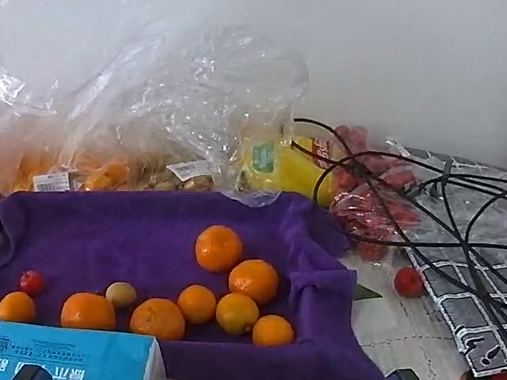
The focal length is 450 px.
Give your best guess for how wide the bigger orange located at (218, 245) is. 4.2cm
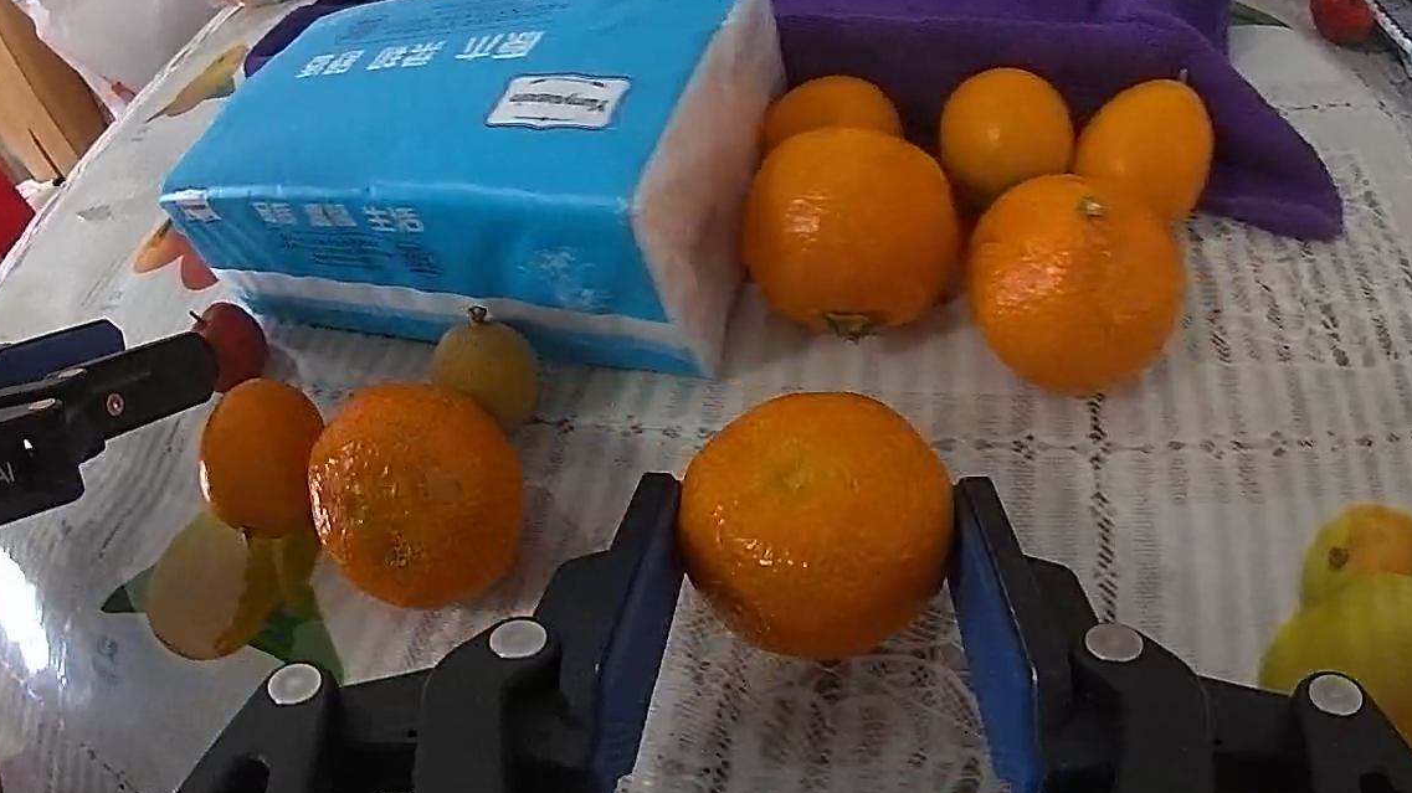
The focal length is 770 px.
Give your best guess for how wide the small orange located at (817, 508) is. 3.7cm
